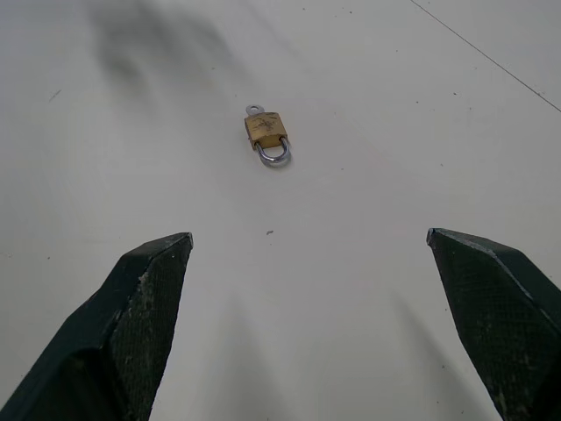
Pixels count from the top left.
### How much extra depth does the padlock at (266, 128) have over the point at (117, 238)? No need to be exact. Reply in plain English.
Something like 3 centimeters.

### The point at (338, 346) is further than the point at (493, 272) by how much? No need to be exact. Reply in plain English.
Roughly 8 centimeters farther from the camera.

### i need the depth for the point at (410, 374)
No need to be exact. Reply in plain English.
Estimated at 15 centimeters.

